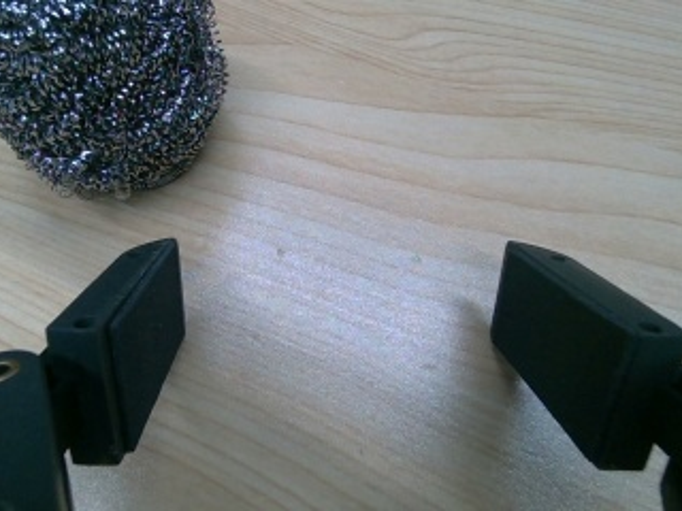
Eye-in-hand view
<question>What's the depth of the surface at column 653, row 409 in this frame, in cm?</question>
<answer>approximately 6.8 cm</answer>
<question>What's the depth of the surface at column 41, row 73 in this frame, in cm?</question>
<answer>approximately 8.1 cm</answer>
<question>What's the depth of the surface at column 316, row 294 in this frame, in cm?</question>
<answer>approximately 11.0 cm</answer>
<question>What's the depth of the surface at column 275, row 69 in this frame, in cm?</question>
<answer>approximately 14.4 cm</answer>
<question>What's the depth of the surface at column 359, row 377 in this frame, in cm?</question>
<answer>approximately 10.2 cm</answer>
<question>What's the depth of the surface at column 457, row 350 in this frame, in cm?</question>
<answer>approximately 10.7 cm</answer>
